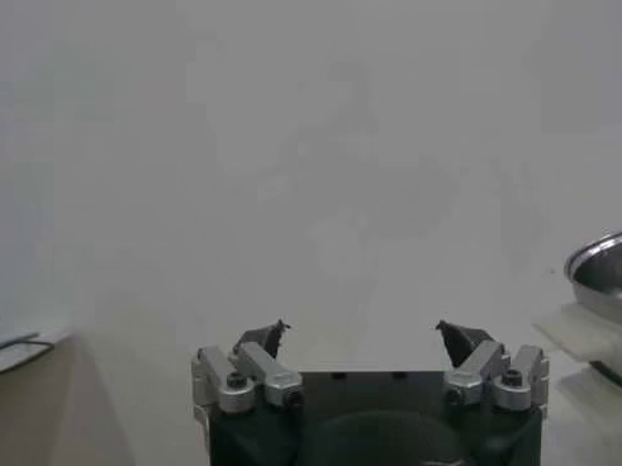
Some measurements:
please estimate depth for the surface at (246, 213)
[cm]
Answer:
64.2 cm
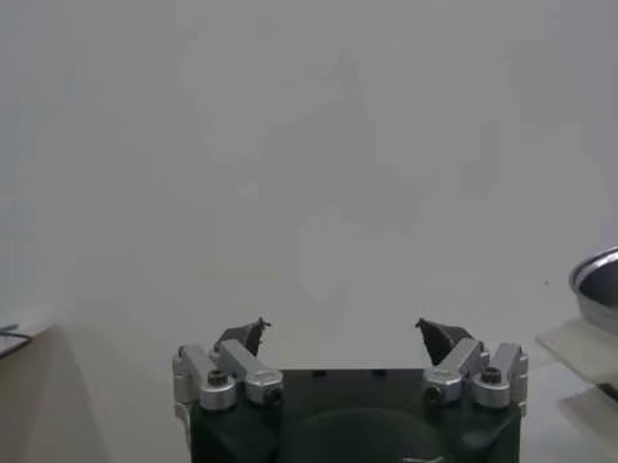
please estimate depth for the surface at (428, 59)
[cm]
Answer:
58.0 cm
